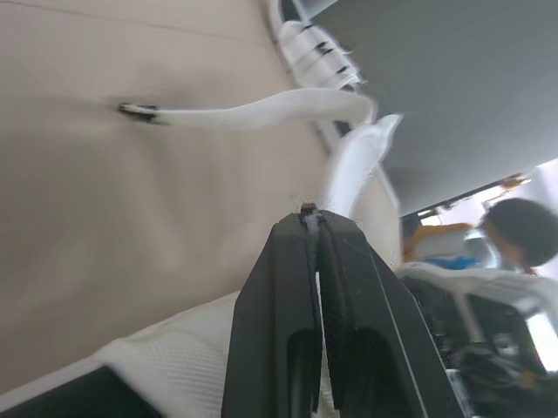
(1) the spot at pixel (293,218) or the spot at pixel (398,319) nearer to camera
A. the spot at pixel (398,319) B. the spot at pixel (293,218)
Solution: A
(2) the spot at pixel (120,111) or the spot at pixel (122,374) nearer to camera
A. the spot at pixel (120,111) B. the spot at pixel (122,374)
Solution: B
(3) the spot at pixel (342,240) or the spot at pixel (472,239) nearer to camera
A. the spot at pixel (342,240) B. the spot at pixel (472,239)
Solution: A
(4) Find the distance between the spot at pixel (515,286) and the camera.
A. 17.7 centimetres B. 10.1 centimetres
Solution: A
